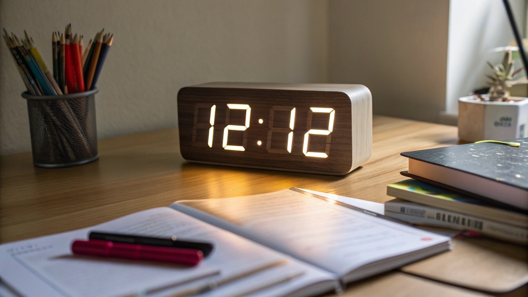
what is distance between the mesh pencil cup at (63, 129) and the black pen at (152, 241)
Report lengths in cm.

42 cm

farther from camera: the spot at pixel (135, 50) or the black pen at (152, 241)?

the spot at pixel (135, 50)

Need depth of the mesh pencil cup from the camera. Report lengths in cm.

106 cm

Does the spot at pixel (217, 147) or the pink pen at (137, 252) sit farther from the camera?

the spot at pixel (217, 147)

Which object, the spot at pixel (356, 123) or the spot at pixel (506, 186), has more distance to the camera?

the spot at pixel (356, 123)

